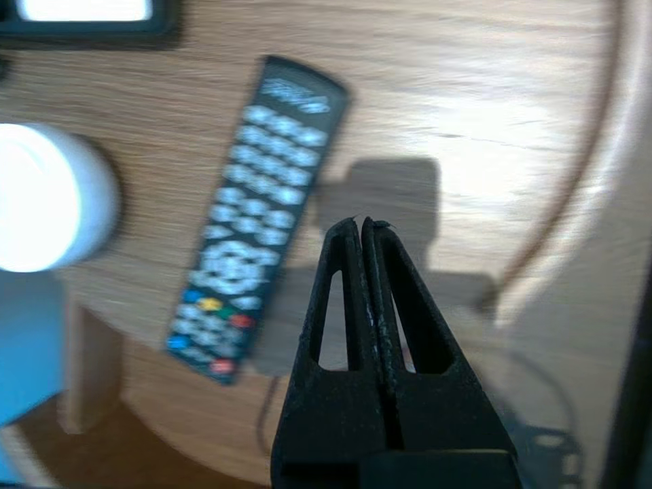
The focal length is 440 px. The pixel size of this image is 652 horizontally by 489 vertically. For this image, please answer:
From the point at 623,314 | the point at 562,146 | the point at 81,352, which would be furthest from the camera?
the point at 623,314

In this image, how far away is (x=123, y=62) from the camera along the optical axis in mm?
242

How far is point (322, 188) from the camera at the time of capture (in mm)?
237

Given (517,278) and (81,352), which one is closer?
(517,278)

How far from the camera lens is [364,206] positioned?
9.28 inches

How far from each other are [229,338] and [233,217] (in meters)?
0.073

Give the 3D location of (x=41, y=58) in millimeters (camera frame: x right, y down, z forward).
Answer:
(-165, -108, 247)

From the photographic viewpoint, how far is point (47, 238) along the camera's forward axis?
0.221 metres

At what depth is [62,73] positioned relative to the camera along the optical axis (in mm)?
247

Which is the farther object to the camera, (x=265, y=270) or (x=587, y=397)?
(x=587, y=397)

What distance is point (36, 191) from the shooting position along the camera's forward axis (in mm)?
212

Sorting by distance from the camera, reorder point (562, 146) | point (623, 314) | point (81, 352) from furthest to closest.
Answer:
point (623, 314), point (81, 352), point (562, 146)

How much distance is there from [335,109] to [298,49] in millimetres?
45

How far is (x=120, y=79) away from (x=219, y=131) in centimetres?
6.5

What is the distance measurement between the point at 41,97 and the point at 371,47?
0.194 meters

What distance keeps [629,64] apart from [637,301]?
677 millimetres

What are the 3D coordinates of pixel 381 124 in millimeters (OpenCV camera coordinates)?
(28, -61, 224)

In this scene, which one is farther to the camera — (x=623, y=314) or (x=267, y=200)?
(x=623, y=314)

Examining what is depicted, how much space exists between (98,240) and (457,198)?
20.0 cm

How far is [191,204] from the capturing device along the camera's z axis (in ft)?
0.833

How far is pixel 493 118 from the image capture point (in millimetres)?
213

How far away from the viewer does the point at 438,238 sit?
0.231 m

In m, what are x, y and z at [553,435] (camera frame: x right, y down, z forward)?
(0.407, 0.341, 0.789)
